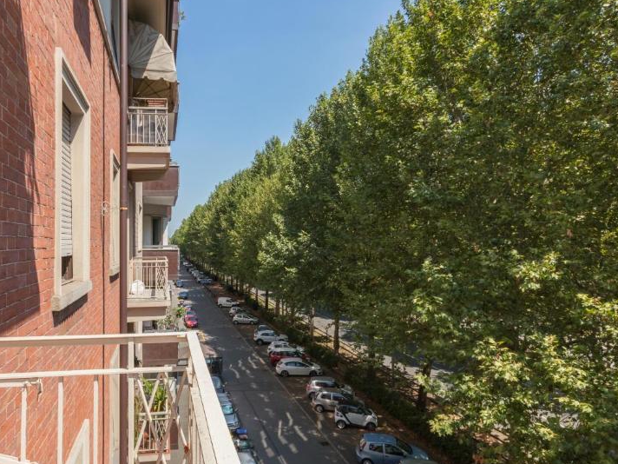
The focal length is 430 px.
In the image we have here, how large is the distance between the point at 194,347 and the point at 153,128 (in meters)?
7.24

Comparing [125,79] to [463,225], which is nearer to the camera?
[125,79]

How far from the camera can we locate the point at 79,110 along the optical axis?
4.61 meters

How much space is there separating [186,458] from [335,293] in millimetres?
18558

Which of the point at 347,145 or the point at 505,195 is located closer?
the point at 505,195

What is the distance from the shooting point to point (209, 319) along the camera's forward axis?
122 ft

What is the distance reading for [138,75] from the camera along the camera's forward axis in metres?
9.65

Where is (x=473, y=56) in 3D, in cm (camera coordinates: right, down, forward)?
(400, -430, 1139)

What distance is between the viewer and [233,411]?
51.5ft

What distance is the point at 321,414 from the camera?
18.5 meters

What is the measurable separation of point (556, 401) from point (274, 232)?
1984cm

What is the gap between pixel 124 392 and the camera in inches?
221

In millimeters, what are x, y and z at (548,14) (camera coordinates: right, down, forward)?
(5214, -4779, 10423)

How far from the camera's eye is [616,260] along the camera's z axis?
8.34 meters

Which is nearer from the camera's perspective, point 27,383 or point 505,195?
point 27,383

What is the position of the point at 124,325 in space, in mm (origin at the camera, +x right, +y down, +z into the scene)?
(-2878, 1455, 6267)

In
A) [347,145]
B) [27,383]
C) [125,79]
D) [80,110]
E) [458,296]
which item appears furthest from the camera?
[347,145]

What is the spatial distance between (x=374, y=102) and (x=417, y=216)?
3954mm

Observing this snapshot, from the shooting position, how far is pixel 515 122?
34.5ft

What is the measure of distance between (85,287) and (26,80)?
7.43ft

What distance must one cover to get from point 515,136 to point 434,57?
412 centimetres

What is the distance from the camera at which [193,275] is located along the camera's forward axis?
239ft

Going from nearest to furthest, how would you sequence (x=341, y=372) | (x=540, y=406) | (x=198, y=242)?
(x=540, y=406) < (x=341, y=372) < (x=198, y=242)
